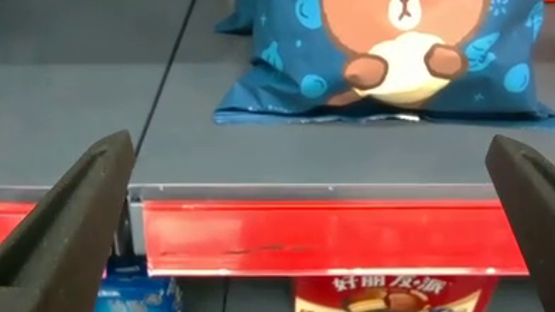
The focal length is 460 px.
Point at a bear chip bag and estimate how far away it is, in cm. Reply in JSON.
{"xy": [400, 6], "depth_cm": 23.8}
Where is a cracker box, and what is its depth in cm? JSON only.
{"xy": [400, 297], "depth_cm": 60.7}
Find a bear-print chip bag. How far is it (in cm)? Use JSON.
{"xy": [236, 26], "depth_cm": 38.0}
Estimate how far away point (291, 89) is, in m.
0.265
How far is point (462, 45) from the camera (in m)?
0.244
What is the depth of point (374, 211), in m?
0.239
